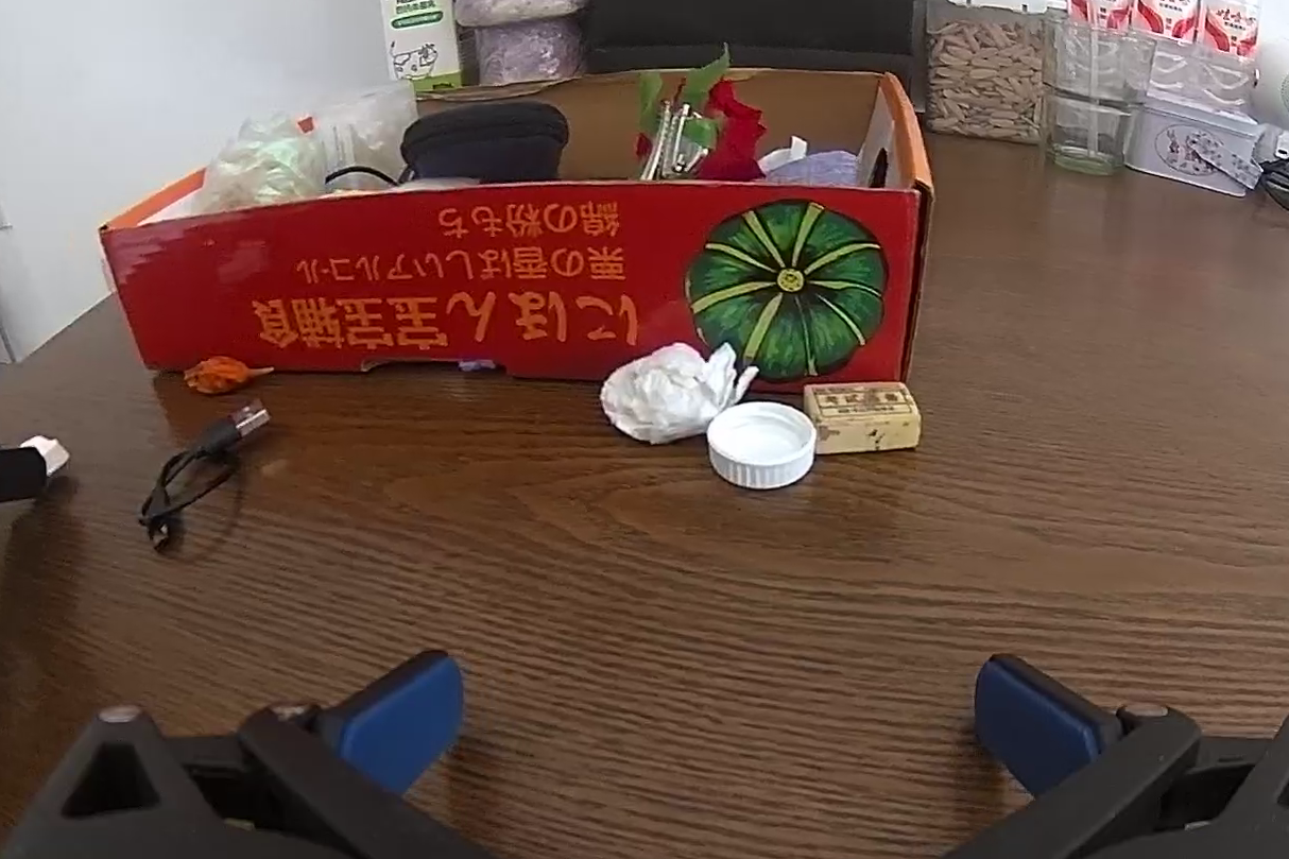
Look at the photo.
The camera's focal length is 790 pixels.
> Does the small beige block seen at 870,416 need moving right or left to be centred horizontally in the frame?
left
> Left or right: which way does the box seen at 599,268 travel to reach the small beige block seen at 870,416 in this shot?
right
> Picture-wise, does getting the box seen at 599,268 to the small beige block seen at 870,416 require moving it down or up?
down
